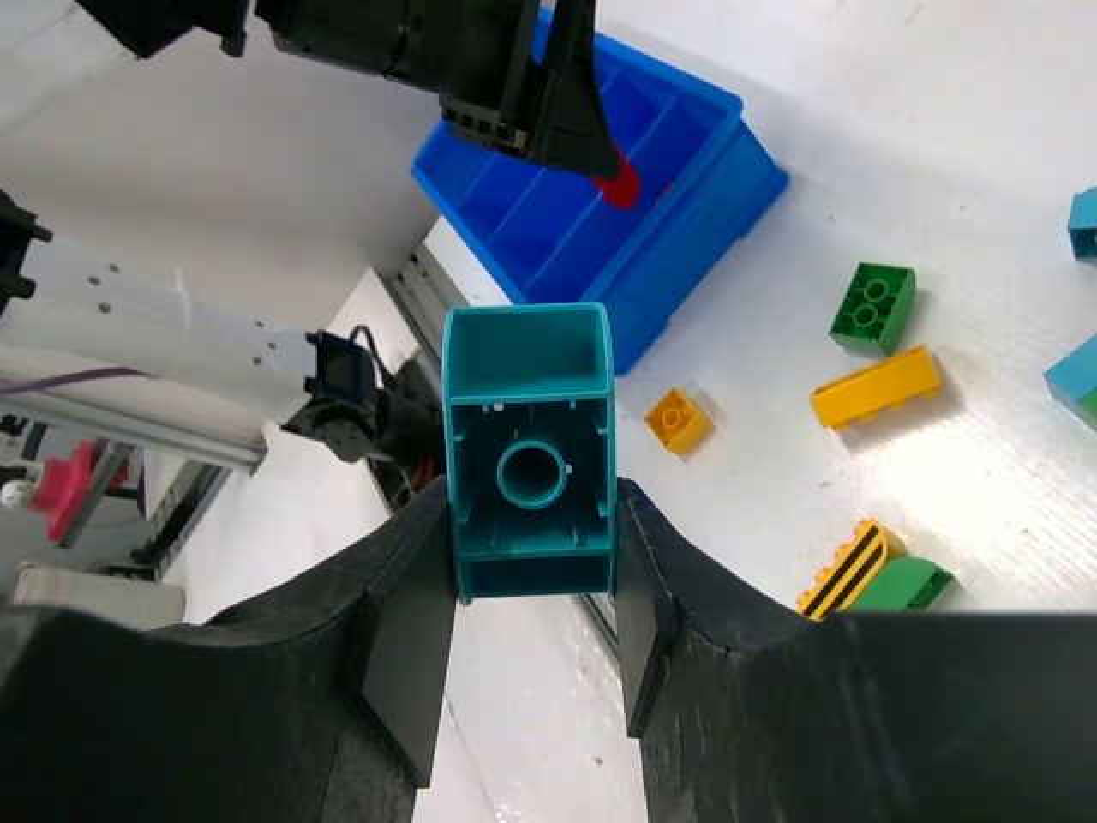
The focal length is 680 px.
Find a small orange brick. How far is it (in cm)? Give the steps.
Position in the image: (681, 419)
Edge pixels: (658, 403), (698, 443)
Size in the image = √((698 − 658)² + (443 − 403)²) = 57 px
Physical size ≈ 3.8 cm
Depth = focal length × physical size ÷ size in the image = 680 × 3.8 ÷ 57 = 45.3 cm
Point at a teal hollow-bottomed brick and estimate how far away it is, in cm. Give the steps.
Position in the image: (528, 429)
Edge pixels: (525, 307), (536, 593)
Size in the image = √((536 − 525)² + (593 − 307)²) = 286 px
Physical size ≈ 5.7 cm
Depth = focal length × physical size ÷ size in the image = 680 × 5.7 ÷ 286 = 13.6 cm
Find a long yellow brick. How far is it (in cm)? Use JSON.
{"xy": [876, 384], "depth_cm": 35.5}
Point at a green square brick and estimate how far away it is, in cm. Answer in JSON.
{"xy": [871, 306], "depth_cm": 38.1}
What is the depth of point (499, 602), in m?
0.52
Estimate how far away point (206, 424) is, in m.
0.84
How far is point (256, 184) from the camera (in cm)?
72.8
